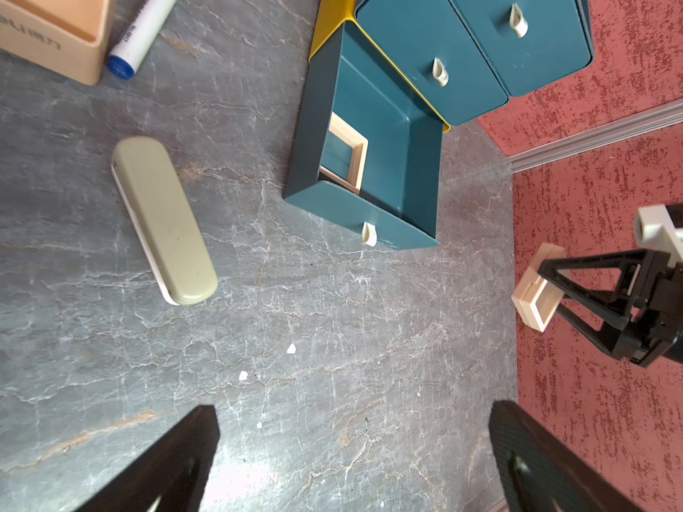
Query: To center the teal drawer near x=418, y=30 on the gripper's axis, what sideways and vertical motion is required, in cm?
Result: Right: 6.1 cm, up: 14.1 cm
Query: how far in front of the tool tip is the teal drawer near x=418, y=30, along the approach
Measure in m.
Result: Approx. 0.267 m
